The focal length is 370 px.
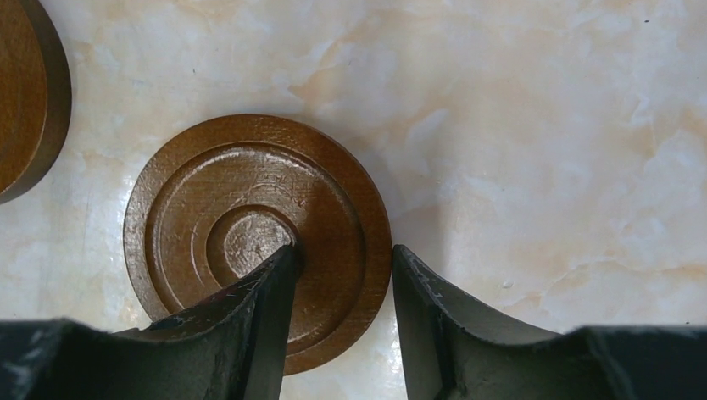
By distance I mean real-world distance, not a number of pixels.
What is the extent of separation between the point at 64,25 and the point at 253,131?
0.09m

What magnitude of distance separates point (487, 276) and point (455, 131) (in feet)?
0.20

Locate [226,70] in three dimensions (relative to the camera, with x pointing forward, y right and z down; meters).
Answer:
(0.145, -0.051, -0.051)

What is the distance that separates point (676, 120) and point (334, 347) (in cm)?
16.2

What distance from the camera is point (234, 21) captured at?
0.467ft

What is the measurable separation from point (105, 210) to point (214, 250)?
0.175 feet

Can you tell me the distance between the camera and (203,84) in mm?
147

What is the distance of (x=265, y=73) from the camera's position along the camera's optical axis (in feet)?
0.47

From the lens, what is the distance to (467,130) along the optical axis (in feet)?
0.47

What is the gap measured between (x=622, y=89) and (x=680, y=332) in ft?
0.45

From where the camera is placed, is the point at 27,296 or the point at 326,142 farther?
the point at 27,296

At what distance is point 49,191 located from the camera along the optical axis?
0.16 m

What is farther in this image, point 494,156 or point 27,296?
point 27,296

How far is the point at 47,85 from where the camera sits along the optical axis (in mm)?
141

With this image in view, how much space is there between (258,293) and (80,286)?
0.12m

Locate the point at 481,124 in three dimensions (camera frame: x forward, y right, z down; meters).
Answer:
(0.143, 0.050, -0.030)

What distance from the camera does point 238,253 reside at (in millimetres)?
152

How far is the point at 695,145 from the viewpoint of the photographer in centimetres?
14.0

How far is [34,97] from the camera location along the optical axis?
14.1 cm

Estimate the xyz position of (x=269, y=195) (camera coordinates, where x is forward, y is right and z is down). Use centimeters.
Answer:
(14.5, -3.3, -0.2)
